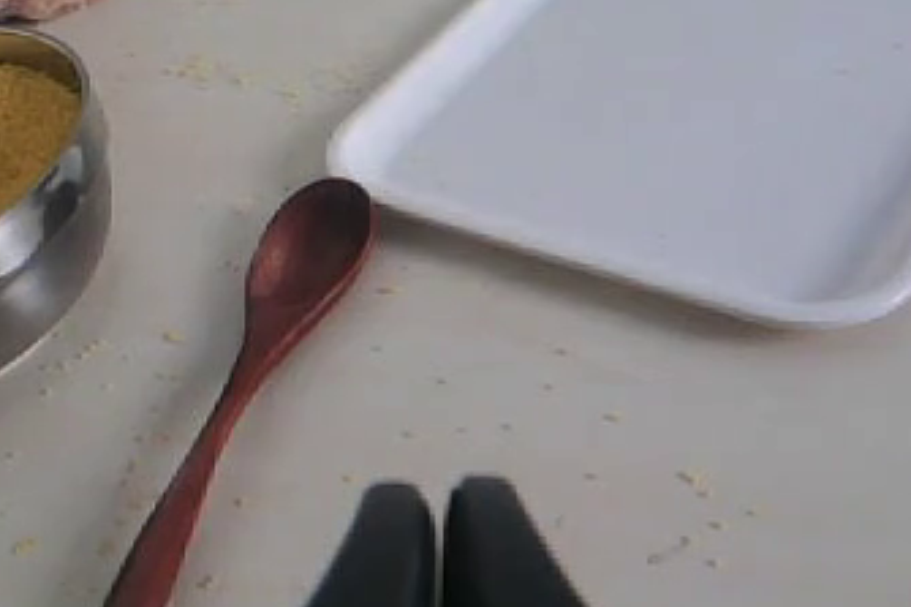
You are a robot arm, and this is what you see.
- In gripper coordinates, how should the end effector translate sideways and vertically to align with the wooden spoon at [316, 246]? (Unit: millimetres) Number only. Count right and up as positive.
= (-36, -79)
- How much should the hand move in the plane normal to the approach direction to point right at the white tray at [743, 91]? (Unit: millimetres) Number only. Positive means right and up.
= (100, -41)
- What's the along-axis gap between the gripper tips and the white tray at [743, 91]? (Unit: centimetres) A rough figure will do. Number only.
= 32
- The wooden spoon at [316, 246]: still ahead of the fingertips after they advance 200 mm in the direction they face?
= yes
